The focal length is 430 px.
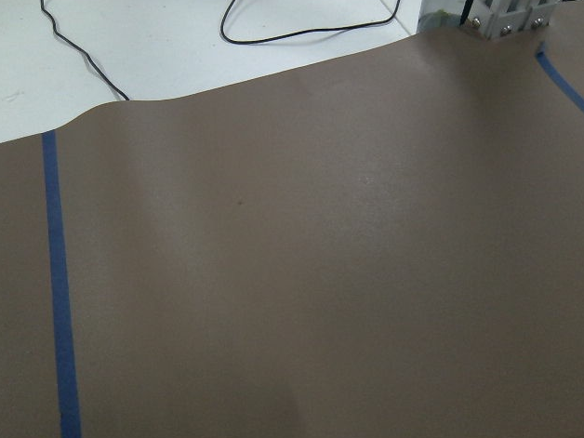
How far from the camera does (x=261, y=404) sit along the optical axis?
0.735 feet

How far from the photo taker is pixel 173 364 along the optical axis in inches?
9.31

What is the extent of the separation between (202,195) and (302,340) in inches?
4.79

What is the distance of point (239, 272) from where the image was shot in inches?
10.46

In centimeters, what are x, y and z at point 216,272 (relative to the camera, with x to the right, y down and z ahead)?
(-4.7, 3.3, 26.6)

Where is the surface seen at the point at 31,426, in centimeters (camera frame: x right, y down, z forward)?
(-13.5, 10.7, 22.1)

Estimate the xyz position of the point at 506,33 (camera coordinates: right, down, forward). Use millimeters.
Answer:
(185, -160, 373)

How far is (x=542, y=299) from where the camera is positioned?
252 millimetres

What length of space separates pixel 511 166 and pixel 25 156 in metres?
0.35

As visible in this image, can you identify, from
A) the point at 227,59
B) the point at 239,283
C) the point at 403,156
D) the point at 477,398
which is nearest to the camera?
the point at 477,398

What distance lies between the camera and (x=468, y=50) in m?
0.37

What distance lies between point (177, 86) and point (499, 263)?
0.41 m

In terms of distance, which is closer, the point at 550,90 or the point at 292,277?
the point at 292,277

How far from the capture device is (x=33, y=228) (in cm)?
28.6

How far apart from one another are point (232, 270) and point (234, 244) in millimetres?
19

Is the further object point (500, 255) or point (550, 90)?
point (550, 90)

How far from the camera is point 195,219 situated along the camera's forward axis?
287 mm

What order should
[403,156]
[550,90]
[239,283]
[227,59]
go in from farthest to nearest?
[227,59] > [550,90] > [403,156] > [239,283]

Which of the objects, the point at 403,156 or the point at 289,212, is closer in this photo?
the point at 289,212

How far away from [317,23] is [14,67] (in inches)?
15.34

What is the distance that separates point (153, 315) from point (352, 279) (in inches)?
4.70

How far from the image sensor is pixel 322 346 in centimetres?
23.9

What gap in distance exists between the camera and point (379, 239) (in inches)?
10.86
